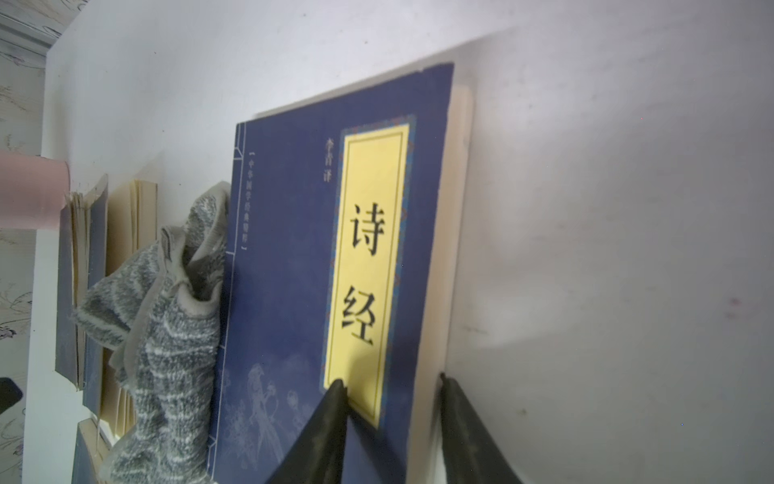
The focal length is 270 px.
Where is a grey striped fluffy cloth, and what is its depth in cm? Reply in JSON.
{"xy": [149, 311], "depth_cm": 14.7}
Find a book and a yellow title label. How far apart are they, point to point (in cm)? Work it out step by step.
Book: pixel (348, 175), depth ≈ 10.5 cm
Yellow title label: pixel (375, 150), depth ≈ 9.8 cm
Offset in the image plane ≈ 1.3 cm
Depth offset = 10.5 - 9.8 = 0.7 cm
Total distance = sqrt(offset in the image plane^2 + depth offset^2) = sqrt(1.3^2 + 0.7^2) = 1.5 cm
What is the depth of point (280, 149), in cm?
12.8
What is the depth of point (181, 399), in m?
0.14
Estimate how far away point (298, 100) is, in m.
0.14
